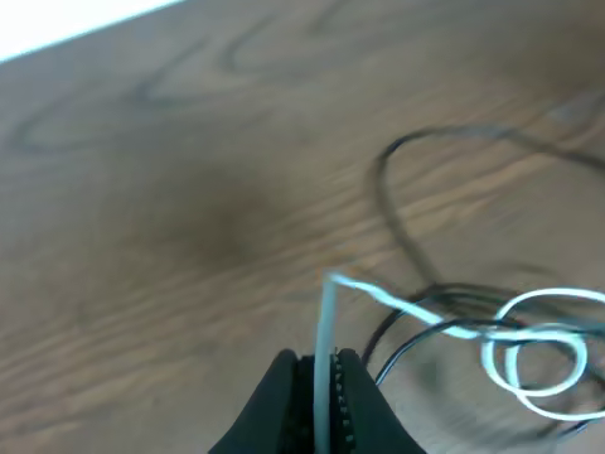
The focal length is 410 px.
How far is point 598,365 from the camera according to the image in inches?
12.29

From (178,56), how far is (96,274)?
0.748 ft

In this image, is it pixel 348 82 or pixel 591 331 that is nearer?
pixel 591 331

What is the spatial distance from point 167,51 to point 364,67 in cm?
20.1

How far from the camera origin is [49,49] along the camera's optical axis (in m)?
0.42

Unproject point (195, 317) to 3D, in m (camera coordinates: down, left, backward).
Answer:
(0.070, 0.083, -0.323)

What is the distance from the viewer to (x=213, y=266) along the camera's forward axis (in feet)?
1.11

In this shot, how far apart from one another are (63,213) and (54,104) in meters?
0.12

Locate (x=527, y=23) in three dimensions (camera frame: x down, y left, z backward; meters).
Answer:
(-0.225, -0.249, -0.439)

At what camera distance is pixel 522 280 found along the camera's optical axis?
1.103ft

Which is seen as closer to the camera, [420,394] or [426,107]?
[420,394]

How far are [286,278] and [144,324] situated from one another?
0.12 m

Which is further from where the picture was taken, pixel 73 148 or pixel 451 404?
pixel 73 148

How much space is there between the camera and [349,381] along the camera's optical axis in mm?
76

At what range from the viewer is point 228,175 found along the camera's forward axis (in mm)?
368

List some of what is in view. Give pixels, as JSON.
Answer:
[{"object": "white cable", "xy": [558, 351]}]

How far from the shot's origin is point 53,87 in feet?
1.31

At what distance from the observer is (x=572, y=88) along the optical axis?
408 mm
